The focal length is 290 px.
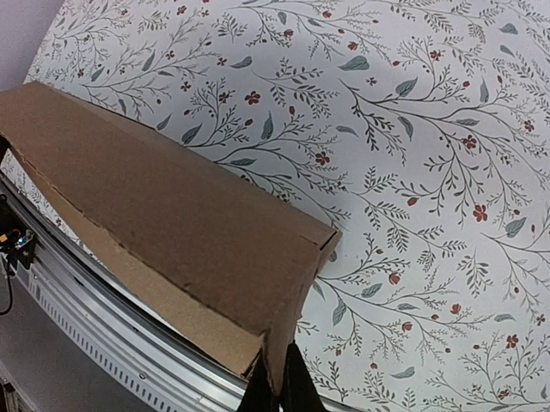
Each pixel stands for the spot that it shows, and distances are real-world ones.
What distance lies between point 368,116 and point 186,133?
8.16 inches

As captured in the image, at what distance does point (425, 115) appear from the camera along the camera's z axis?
0.272 m

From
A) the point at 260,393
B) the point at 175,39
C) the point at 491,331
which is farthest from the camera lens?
the point at 175,39

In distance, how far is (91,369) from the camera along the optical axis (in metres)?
0.363

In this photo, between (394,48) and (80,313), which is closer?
(394,48)

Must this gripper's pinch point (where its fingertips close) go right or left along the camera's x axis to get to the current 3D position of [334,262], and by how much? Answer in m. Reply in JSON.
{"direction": "right", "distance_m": 0.058}

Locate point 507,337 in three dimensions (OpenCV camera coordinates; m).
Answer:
(0.266, 0.154, 0.240)

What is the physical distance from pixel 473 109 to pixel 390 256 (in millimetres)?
186

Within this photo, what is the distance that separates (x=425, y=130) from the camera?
27.2 centimetres

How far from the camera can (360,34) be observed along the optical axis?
11.38 inches

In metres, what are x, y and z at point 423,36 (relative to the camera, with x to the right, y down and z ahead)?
(0.171, -0.195, 0.272)

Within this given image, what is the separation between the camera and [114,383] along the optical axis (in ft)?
1.152

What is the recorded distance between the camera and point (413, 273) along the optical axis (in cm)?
27.1

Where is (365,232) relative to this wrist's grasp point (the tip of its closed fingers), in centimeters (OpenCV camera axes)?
(8.8, -2.5, 19.0)

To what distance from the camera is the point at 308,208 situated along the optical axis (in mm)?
297

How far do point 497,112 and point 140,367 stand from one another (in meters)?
0.557

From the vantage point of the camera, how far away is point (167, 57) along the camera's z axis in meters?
0.344

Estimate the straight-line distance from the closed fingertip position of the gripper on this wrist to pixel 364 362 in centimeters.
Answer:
23.9

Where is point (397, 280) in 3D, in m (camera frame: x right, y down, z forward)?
(0.123, 0.077, 0.274)

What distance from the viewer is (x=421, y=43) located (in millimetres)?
273

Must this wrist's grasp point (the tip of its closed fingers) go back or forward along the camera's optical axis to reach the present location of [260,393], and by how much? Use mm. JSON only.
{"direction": "back", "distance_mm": 26}

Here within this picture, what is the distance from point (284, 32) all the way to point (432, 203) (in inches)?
10.12

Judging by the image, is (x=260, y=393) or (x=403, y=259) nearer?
(x=260, y=393)

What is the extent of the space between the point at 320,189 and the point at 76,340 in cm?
45.3

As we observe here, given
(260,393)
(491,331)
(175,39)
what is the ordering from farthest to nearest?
1. (175,39)
2. (491,331)
3. (260,393)

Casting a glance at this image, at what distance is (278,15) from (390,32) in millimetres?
137

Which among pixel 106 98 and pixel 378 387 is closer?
pixel 378 387
